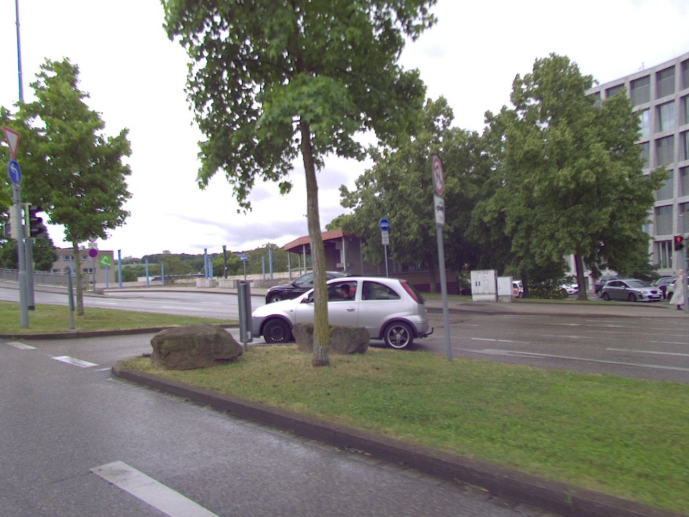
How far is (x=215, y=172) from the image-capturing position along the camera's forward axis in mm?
7837

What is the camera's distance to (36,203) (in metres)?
15.0

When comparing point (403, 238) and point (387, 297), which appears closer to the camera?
point (387, 297)

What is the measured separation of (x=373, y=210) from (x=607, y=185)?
1093 centimetres

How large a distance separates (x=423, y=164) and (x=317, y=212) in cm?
2208

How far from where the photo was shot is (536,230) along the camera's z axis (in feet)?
88.9

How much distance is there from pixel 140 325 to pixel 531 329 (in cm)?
1086

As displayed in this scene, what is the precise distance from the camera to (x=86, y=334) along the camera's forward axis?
1229 cm

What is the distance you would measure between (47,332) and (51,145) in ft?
17.7

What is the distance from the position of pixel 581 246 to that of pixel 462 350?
1540cm

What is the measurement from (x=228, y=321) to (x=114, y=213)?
16.7ft

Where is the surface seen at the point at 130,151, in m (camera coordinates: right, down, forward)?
(-7.00, -3.41, 17.08)

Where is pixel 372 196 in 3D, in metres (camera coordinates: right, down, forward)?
(1.57, -3.39, 29.49)

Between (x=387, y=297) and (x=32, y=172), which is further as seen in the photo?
(x=32, y=172)

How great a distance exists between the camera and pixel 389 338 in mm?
10103

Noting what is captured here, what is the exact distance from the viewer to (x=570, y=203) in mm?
23920

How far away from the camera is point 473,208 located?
27680 mm

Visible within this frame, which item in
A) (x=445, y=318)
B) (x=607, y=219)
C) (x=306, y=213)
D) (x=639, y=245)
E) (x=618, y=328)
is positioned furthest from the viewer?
(x=639, y=245)

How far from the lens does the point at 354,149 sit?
270 inches

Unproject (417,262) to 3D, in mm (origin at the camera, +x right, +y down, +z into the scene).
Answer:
(3956, 187, 28508)

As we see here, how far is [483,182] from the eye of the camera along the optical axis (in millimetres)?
27454

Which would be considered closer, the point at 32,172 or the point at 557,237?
the point at 32,172

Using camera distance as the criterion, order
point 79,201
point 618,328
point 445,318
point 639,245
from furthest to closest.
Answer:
point 639,245 → point 79,201 → point 618,328 → point 445,318
